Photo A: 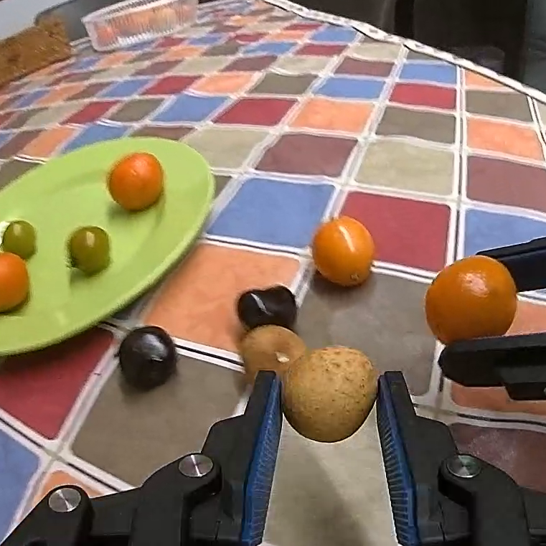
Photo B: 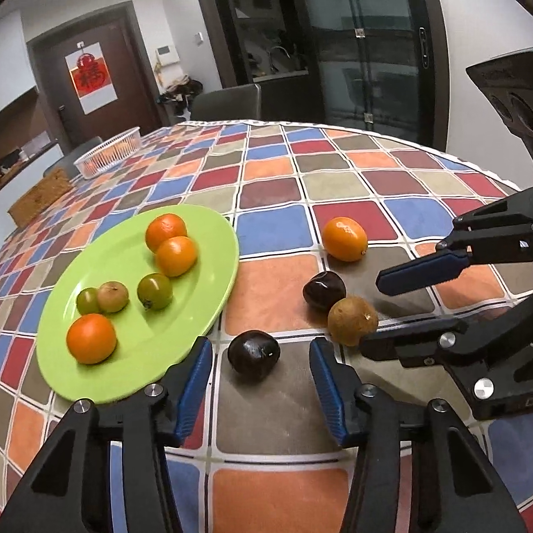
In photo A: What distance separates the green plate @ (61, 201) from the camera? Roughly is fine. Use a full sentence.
The estimated depth of the green plate @ (61, 201) from the camera is 296 mm.
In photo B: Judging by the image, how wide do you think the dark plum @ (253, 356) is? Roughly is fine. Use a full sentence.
The real-world width of the dark plum @ (253, 356) is close to 27 mm.
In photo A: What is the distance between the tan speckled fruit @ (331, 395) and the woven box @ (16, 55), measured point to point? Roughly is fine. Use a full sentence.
Measured point to point, the tan speckled fruit @ (331, 395) and the woven box @ (16, 55) are 1005 mm apart.
